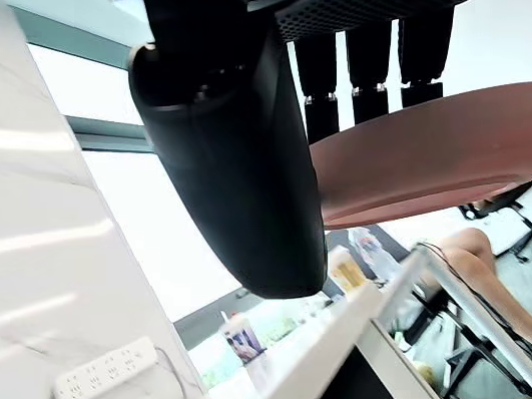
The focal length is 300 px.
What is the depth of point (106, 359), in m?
0.652
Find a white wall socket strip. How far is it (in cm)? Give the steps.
Position in the image: (105, 372)
Edges: (96, 358), (111, 388)
Span in pixels = sqrt((111 - 96)**2 + (388 - 358)**2) = 34 px
Physical span ~ 6.8 cm
Depth = focal length * physical span / span in pixels = 300 * 6.8 / 34 = 60.0 cm
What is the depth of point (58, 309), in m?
0.660
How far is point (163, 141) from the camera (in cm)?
6.2
